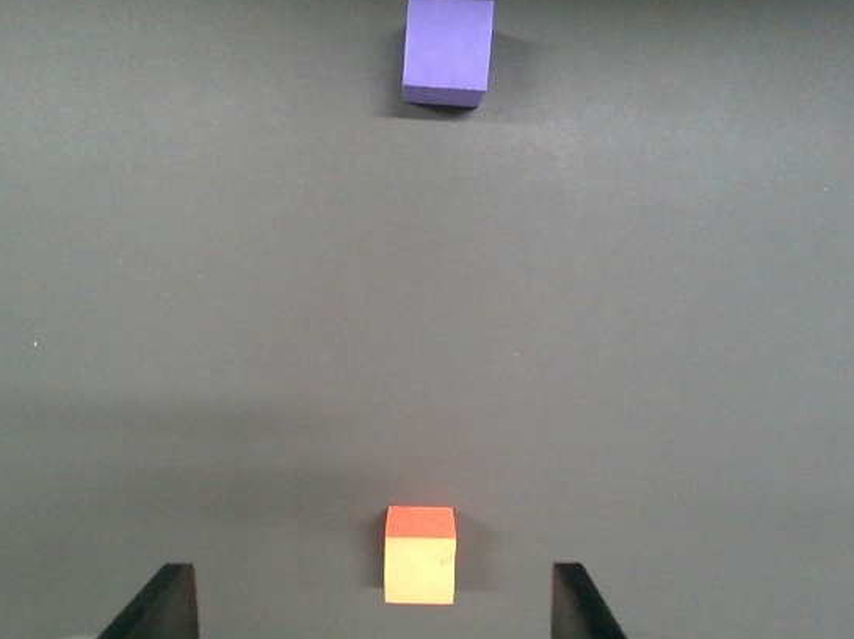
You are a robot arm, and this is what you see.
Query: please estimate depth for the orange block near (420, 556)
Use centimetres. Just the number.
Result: 51.4
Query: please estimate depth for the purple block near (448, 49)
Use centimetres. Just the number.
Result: 43.2
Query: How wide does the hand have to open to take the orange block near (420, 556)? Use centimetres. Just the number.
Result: 6.2
